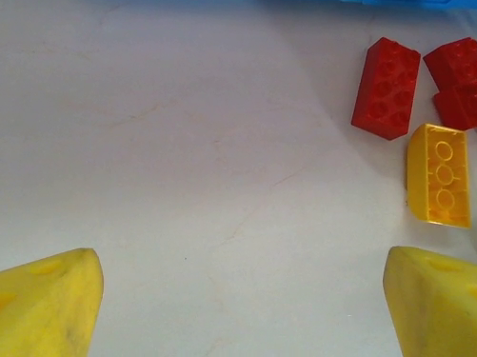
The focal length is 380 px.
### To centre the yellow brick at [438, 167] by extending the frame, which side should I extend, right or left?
right

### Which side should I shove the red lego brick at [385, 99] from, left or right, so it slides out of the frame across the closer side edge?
left

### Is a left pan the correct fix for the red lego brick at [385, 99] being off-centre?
no

